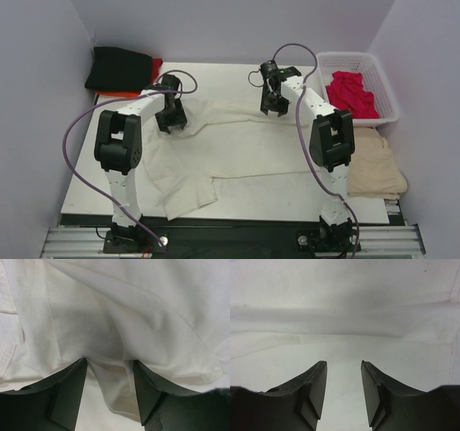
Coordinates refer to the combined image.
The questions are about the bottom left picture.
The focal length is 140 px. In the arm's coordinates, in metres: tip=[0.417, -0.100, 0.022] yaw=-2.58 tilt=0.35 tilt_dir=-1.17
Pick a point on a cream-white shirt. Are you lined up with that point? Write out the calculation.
Cream-white shirt: pixel (118, 331)
Spot straight below the gripper: (109, 358)
Gap right in the image ≈ 0.010 m
Gap up in the image ≈ 0.033 m
Image right, in the arm's axes = (cos(yaw), sin(yaw)) = (cos(-2.58), sin(-2.58)) = (-0.846, -0.533)
Image up, in the arm's axes = (-sin(yaw), cos(yaw)) = (0.533, -0.846)
Move = gap right × image right + gap up × image up = 0.010 × (-0.846, -0.533) + 0.033 × (0.533, -0.846) = (0.009, -0.033) m
New position = tip + move = (0.417, -0.100) + (0.009, -0.033) = (0.426, -0.133) m
Length of the move = √(0.009² + (-0.033)²) = 0.034 m
Lined up (within 0.02 m)? 0.034 ≥ 0.02, so no
